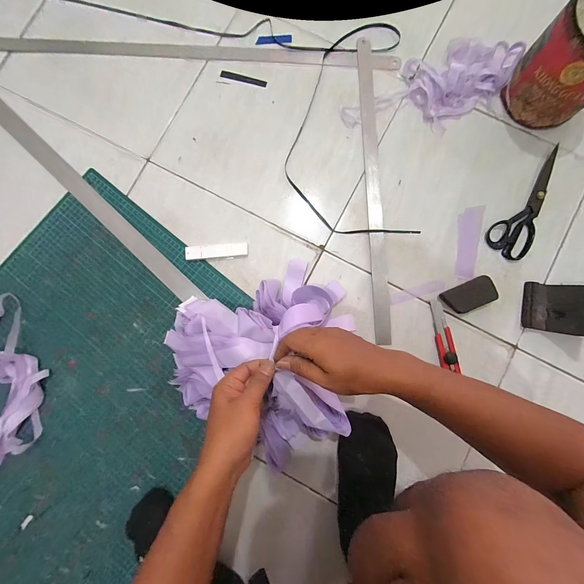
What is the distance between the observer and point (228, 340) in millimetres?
393

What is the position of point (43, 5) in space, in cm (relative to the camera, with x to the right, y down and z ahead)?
(-54.3, -62.6, 56.4)

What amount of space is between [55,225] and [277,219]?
43.6 centimetres

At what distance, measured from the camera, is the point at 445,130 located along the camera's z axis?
20.03 inches

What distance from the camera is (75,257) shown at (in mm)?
507

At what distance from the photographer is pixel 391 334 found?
0.48 metres

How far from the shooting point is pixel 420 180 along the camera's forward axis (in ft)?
1.68

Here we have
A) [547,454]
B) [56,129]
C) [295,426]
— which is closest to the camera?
[547,454]

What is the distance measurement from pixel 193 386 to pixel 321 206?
0.40m

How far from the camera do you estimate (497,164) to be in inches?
19.76

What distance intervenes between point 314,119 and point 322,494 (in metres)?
0.71

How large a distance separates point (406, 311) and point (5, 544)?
2.753 ft

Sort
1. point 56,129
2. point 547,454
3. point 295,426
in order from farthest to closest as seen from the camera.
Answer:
point 56,129 → point 295,426 → point 547,454

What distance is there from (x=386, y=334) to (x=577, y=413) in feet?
1.27

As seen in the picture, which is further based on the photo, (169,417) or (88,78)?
(88,78)

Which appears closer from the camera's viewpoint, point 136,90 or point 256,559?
point 256,559

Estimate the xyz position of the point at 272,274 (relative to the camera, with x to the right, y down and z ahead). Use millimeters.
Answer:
(-39, -35, 505)

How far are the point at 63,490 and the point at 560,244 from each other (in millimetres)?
1041

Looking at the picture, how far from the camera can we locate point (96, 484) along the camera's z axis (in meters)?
0.47

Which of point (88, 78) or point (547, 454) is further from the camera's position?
point (88, 78)

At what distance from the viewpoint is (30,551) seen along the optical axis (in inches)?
18.28

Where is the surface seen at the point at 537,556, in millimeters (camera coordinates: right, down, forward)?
(118, 128, 125)

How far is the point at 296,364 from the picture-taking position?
312mm
